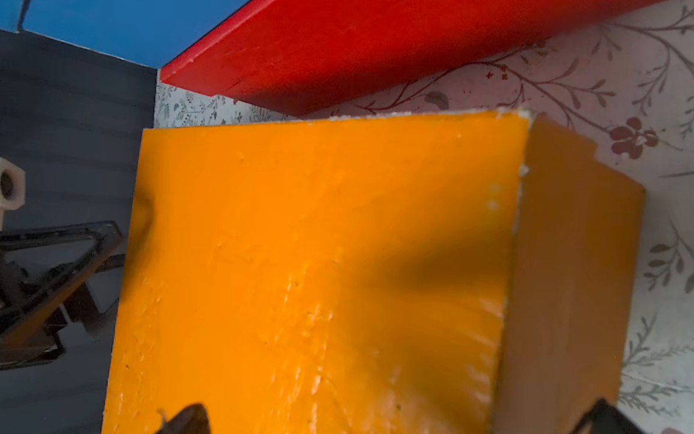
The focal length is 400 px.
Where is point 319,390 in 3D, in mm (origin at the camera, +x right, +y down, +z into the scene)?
(-8, 53, 137)

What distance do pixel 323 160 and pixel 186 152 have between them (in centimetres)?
14.0

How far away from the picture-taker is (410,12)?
0.619ft

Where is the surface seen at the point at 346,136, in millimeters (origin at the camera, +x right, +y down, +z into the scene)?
(1, -26, 139)

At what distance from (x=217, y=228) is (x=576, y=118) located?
0.189m

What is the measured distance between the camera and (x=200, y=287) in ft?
0.713

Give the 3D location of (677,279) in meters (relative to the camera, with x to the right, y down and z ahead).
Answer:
(0.140, 0.025, 0.152)

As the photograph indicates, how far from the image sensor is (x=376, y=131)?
0.416 feet

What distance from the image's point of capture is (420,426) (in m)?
0.103

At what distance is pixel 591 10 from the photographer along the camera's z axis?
0.170 metres

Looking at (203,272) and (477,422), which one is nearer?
(477,422)

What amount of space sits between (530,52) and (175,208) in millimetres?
226

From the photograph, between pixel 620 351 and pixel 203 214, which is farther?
pixel 203 214

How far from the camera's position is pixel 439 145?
0.351ft

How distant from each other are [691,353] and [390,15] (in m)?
0.194

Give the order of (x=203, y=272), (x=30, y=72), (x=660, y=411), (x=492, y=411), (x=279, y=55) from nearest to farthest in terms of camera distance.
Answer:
(x=492, y=411)
(x=660, y=411)
(x=203, y=272)
(x=279, y=55)
(x=30, y=72)

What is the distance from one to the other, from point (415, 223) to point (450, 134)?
2.5 cm

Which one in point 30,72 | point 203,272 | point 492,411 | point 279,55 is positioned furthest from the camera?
point 30,72

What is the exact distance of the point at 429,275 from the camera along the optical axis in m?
0.106

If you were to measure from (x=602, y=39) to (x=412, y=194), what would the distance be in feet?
0.487

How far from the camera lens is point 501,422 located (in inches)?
3.60

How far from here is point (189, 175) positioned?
249 millimetres
